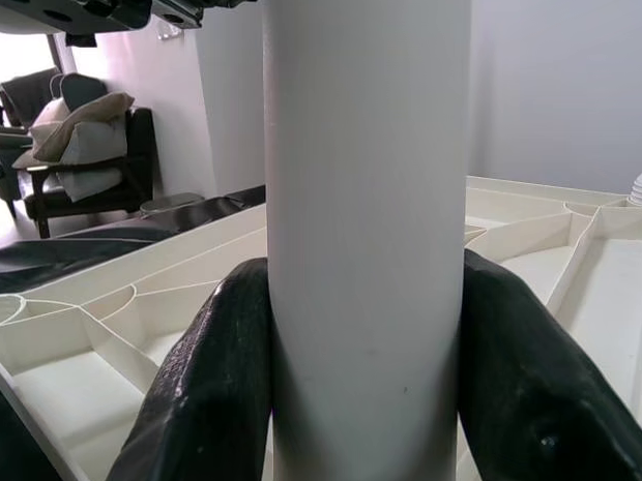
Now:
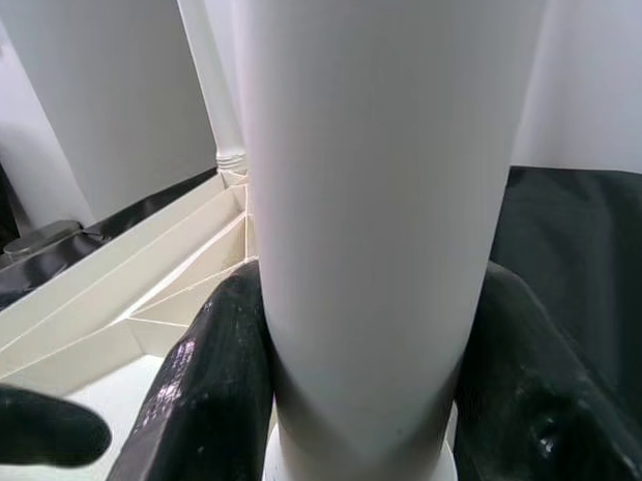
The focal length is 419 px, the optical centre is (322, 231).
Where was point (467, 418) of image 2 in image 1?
on the gripper
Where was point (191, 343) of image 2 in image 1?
on the gripper
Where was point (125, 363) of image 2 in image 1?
hidden
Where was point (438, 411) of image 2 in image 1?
on the gripper
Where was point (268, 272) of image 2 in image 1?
moved
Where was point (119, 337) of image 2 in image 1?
hidden
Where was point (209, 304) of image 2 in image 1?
on the gripper
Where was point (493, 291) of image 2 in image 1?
on the gripper
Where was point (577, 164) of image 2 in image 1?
out of view
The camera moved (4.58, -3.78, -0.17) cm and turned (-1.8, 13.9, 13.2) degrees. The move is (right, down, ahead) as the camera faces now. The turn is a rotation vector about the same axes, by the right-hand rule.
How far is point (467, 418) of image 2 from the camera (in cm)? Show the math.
In image 1: it moves with the camera, so can't triangulate
Depth by eye ~ 6.7 cm
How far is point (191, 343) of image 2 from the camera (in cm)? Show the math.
In image 1: it moves with the camera, so can't triangulate
Depth by eye ~ 6.1 cm
